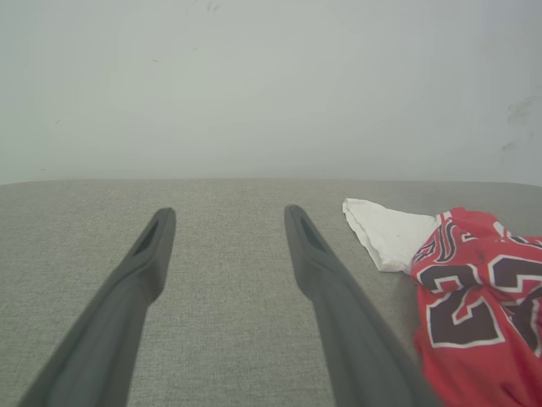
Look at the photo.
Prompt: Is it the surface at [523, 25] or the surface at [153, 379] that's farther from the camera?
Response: I think the surface at [523, 25].

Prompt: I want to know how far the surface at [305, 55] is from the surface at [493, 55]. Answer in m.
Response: About 0.414 m apart.

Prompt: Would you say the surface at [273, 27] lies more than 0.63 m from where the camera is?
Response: no

